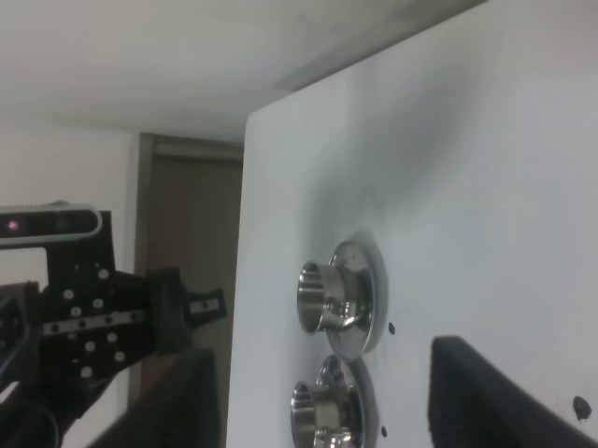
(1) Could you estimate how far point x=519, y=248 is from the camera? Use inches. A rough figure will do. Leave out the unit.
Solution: 12
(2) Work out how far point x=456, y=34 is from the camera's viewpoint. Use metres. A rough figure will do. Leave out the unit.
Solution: 0.37
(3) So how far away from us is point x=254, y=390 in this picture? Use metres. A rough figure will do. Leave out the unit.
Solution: 0.75
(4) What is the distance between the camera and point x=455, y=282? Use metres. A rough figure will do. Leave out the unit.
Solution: 0.36
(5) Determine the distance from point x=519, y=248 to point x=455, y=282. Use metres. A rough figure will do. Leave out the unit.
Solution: 0.06
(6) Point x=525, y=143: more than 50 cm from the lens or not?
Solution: No.
